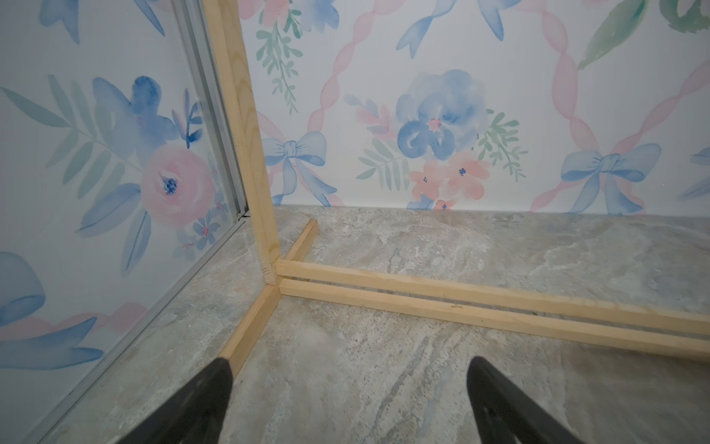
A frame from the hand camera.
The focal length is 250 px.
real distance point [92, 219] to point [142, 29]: 25 cm.
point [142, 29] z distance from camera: 34 cm.
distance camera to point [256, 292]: 30 cm.
